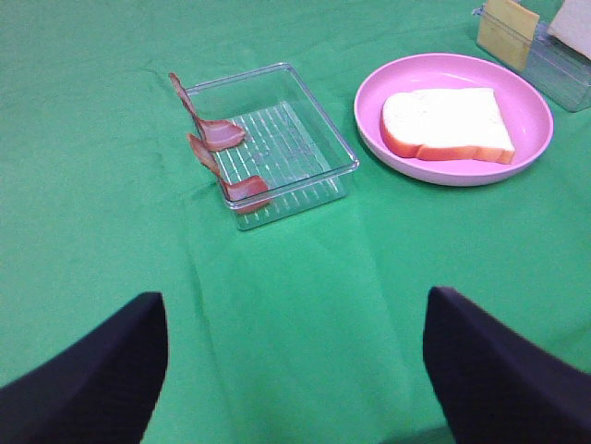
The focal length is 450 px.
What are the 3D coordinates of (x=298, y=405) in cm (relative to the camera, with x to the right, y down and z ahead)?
(0.4, 15.0, 33.8)

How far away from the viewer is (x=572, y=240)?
0.425 meters

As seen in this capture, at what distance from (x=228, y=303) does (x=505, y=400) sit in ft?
1.083

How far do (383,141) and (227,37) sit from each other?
0.316 metres

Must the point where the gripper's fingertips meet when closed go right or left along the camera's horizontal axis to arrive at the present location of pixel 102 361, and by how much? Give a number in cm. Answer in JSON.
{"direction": "left", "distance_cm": 3.5}

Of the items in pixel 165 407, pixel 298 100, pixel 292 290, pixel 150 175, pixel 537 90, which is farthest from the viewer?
pixel 537 90

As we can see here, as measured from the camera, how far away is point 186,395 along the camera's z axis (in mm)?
346

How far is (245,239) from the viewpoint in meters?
0.438

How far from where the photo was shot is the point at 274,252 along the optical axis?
42.7 centimetres

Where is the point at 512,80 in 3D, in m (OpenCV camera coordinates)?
(0.256, -0.141, 0.539)

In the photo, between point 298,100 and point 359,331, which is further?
point 298,100

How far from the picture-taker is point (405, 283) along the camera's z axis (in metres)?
0.401

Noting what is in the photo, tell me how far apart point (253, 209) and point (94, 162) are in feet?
0.698

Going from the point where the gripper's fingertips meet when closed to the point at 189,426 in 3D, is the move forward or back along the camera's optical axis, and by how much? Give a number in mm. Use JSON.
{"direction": "forward", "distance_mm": 211}

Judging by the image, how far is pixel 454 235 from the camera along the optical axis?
17.05 inches

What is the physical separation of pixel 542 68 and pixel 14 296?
0.639 metres

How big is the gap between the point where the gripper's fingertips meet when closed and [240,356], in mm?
263

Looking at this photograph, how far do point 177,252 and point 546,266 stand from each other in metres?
0.334

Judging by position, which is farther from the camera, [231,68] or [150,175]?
[231,68]

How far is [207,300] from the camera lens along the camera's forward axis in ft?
1.302

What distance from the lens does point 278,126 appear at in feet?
1.782

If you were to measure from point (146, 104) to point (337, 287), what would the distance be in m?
0.350

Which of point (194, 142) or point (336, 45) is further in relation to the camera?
point (336, 45)

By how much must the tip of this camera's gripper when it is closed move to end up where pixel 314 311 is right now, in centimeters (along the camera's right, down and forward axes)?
(1.8, 6.1, 26.5)

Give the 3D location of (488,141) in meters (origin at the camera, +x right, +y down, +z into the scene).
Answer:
(0.204, -0.063, 0.480)

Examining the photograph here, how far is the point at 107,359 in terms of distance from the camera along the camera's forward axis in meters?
0.086

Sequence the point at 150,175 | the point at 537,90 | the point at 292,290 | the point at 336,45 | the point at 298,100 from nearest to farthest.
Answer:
the point at 292,290 < the point at 150,175 < the point at 298,100 < the point at 537,90 < the point at 336,45
